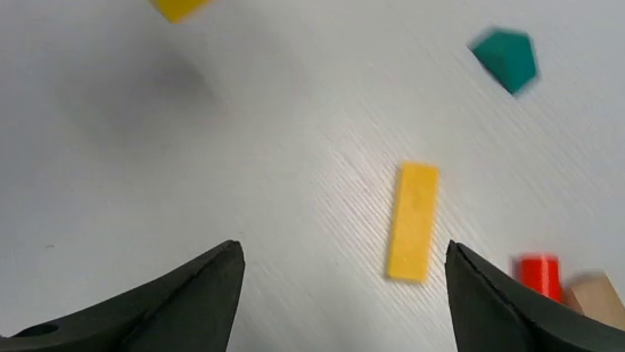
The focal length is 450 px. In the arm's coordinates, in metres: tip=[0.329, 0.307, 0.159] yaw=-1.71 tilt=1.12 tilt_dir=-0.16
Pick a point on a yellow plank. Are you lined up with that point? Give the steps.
Yellow plank: at (405, 264)
Spot straight below the gripper: (341, 280)
Gap right in the image ≈ 0.040 m
Gap up in the image ≈ 0.010 m
Image right, in the arm's axes = (cos(yaw), sin(yaw)) = (cos(-1.71), sin(-1.71)) = (-0.139, -0.990)
Image up, in the arm's axes = (-sin(yaw), cos(yaw)) = (0.990, -0.139)
Move = gap right · image right + gap up · image up = 0.040 · (-0.139, -0.990) + 0.010 · (0.990, -0.139) = (0.004, -0.041) m
Target = tip + move = (0.329, 0.307) + (0.004, -0.041) = (0.333, 0.266) m
Length of the move = √(0.004² + (-0.041)²) = 0.041 m
Lined up (within 0.02 m)? 0.041 ≥ 0.02, so no
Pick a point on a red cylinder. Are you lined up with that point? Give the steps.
Red cylinder: at (537, 270)
Spot straight below the gripper: (341, 280)
Gap right in the image ≈ 0.121 m
Gap up in the image ≈ 0.006 m
Image right, in the arm's axes = (cos(yaw), sin(yaw)) = (cos(-1.71), sin(-1.71)) = (-0.139, -0.990)
Image up, in the arm's axes = (-sin(yaw), cos(yaw)) = (0.990, -0.139)
Move = gap right · image right + gap up · image up = 0.121 · (-0.139, -0.990) + 0.006 · (0.990, -0.139) = (-0.011, -0.121) m
Target = tip + move = (0.329, 0.307) + (-0.011, -0.121) = (0.318, 0.186) m
Length of the move = √((-0.011)² + (-0.121)²) = 0.121 m
Lined up (within 0.02 m)? 0.121 ≥ 0.02, so no
